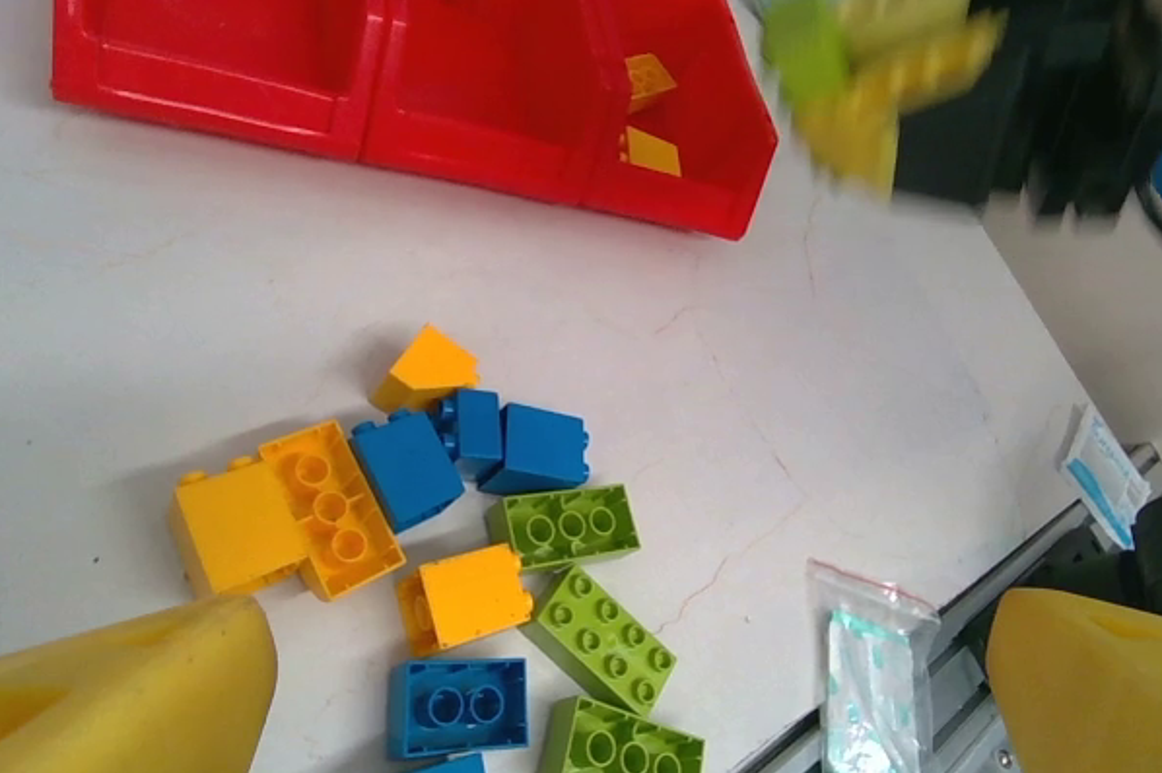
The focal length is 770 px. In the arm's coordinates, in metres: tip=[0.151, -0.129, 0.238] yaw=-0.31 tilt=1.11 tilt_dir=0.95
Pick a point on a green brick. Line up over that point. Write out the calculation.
Green brick: pixel (605, 752)
Spot straight below the gripper: (278, 765)
Gap right in the image ≈ 0.119 m
Gap up in the image ≈ 0.009 m
Image right, in the arm's axes = (cos(yaw), sin(yaw)) = (cos(-0.31), sin(-0.31)) = (0.952, -0.305)
Image up, in the arm's axes = (-sin(yaw), cos(yaw)) = (0.305, 0.952)
Move = gap right * image right + gap up * image up = 0.119 * (0.952, -0.305) + 0.009 * (0.305, 0.952) = (0.116, -0.028) m
New position = tip + move = (0.151, -0.129) + (0.116, -0.028) = (0.267, -0.157) m
Distance to move = sqrt(0.116^2 + (-0.028)^2) = 0.119 m
Already lined up (within 0.02 m)? 0.119 >= 0.02, so no
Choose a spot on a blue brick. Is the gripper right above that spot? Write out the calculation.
Blue brick: pixel (449, 707)
Spot straight below the gripper: (278, 765)
Gap right in the image ≈ 0.053 m
Gap up in the image ≈ 0.020 m
Image right, in the arm's axes = (cos(yaw), sin(yaw)) = (cos(-0.31), sin(-0.31)) = (0.952, -0.305)
Image up, in the arm's axes = (-sin(yaw), cos(yaw)) = (0.305, 0.952)
Move = gap right * image right + gap up * image up = 0.053 * (0.952, -0.305) + 0.020 * (0.305, 0.952) = (0.057, 0.003) m
New position = tip + move = (0.151, -0.129) + (0.057, 0.003) = (0.208, -0.126) m
Distance to move = sqrt(0.057^2 + 0.003^2) = 0.057 m
Lined up (within 0.02 m)? 0.057 >= 0.02, so no
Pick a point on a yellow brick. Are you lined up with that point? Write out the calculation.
Yellow brick: pixel (436, 368)
Spot straight below the gripper: (278, 765)
Gap right in the image ≈ 0.025 m
Gap up in the image ≈ 0.150 m
Image right, in the arm's axes = (cos(yaw), sin(yaw)) = (cos(-0.31), sin(-0.31)) = (0.952, -0.305)
Image up, in the arm's axes = (-sin(yaw), cos(yaw)) = (0.305, 0.952)
Move = gap right * image right + gap up * image up = 0.025 * (0.952, -0.305) + 0.150 * (0.305, 0.952) = (0.070, 0.135) m
New position = tip + move = (0.151, -0.129) + (0.070, 0.135) = (0.221, 0.006) m
Distance to move = sqrt(0.070^2 + 0.135^2) = 0.152 m
Lined up (within 0.02 m)? 0.152 >= 0.02, so no
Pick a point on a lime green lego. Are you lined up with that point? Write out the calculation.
Lime green lego: pixel (580, 525)
Spot straight below the gripper: (278, 765)
Gap right in the image ≈ 0.102 m
Gap up in the image ≈ 0.098 m
Image right, in the arm's axes = (cos(yaw), sin(yaw)) = (cos(-0.31), sin(-0.31)) = (0.952, -0.305)
Image up, in the arm's axes = (-sin(yaw), cos(yaw)) = (0.305, 0.952)
Move = gap right * image right + gap up * image up = 0.102 * (0.952, -0.305) + 0.098 * (0.305, 0.952) = (0.127, 0.062) m
New position = tip + move = (0.151, -0.129) + (0.127, 0.062) = (0.278, -0.067) m
Distance to move = sqrt(0.127^2 + 0.062^2) = 0.141 m
Lined up (within 0.02 m)? 0.141 >= 0.02, so no
